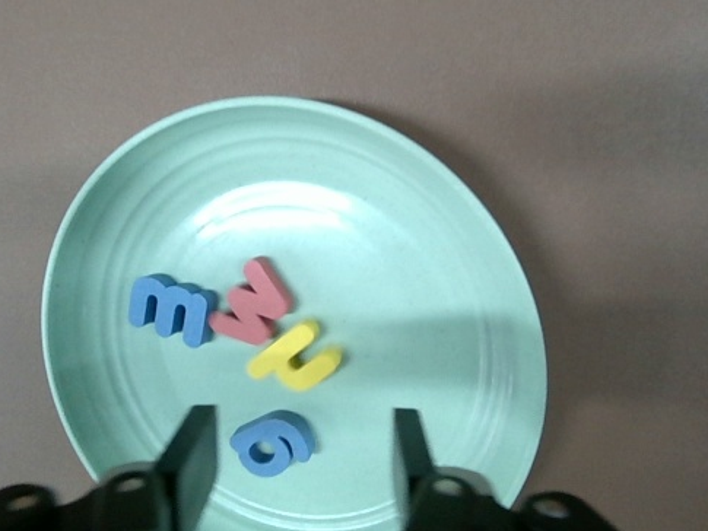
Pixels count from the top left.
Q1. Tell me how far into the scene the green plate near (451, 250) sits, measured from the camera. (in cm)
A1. It's roughly 20.2 centimetres from the lens.

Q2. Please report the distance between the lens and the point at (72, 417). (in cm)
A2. 24.1 centimetres from the camera.

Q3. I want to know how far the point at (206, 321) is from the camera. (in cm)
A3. The point at (206, 321) sits about 23.6 centimetres away.

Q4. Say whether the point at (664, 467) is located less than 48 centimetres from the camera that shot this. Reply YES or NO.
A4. YES

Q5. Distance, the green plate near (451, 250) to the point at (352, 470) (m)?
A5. Straight line: 0.104 metres.

